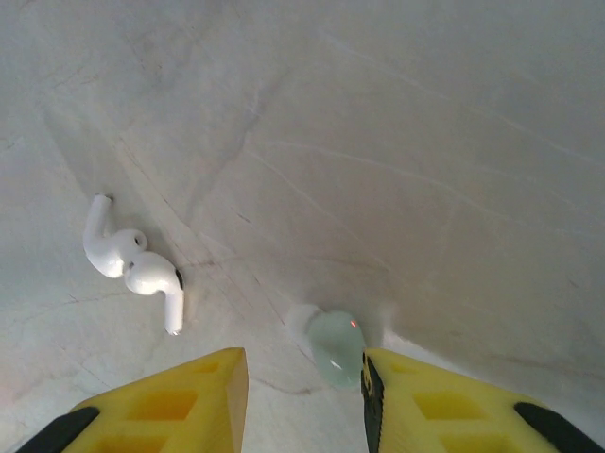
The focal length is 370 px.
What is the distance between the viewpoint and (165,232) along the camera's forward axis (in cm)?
13.7

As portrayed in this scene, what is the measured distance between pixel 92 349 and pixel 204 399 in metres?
0.151

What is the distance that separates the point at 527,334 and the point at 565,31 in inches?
2.55

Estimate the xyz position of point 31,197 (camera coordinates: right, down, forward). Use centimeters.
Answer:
(-12.9, -1.5, 17.8)

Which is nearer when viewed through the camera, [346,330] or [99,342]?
[346,330]

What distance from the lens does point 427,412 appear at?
0.070 m

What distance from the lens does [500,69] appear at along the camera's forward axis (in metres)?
0.077

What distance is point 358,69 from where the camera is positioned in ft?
0.296

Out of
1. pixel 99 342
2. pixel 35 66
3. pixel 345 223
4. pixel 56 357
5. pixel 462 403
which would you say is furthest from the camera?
pixel 56 357

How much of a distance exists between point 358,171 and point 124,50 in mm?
92

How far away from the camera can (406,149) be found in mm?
89

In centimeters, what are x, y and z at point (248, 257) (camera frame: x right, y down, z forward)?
(-1.6, 1.0, 12.1)

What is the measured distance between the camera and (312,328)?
4.40 inches

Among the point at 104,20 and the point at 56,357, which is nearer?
the point at 104,20

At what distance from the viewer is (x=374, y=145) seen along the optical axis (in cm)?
9.3

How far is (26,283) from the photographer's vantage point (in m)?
0.202

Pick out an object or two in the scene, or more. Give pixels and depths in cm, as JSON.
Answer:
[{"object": "matt grey table", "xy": [425, 142], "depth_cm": 8.7}]

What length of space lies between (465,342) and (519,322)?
0.54 inches
